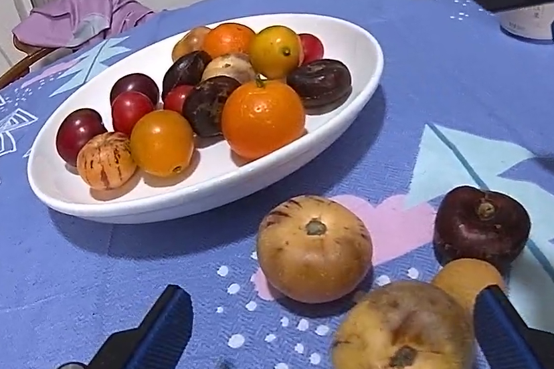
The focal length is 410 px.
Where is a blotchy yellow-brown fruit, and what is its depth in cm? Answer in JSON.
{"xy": [402, 354], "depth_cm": 11.1}
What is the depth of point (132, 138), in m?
0.21
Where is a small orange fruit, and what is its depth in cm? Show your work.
Position in the image: (264, 115)
Endpoints: (223, 135), (299, 97)
Size in the image = sqrt((299 - 223)**2 + (135 - 97)**2) = 85 px
Physical size ~ 4.5 cm
Depth = focal length * physical size / size in the image = 410 * 4.5 / 85 = 21.7 cm
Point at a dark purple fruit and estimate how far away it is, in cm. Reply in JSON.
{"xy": [476, 224], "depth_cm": 16.1}
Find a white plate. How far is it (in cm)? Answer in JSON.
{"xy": [216, 182], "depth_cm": 17.0}
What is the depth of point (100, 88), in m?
0.31
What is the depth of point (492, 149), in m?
0.22
